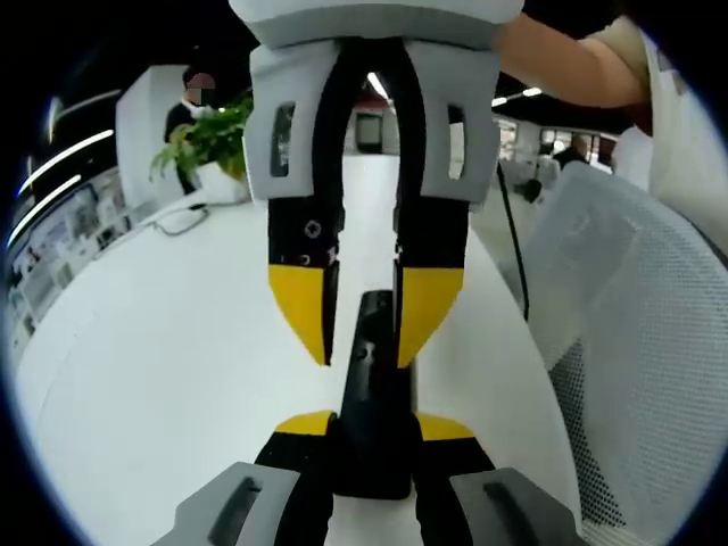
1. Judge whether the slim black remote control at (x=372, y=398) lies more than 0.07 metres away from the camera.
Yep
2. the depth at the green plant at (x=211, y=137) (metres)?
0.372 metres
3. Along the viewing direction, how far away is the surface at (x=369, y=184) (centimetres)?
59.0 centimetres
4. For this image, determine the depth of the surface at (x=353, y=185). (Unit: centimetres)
58.2 centimetres
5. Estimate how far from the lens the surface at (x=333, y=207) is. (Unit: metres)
0.070 metres
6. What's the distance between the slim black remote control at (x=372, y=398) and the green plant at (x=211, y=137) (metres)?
0.627 metres
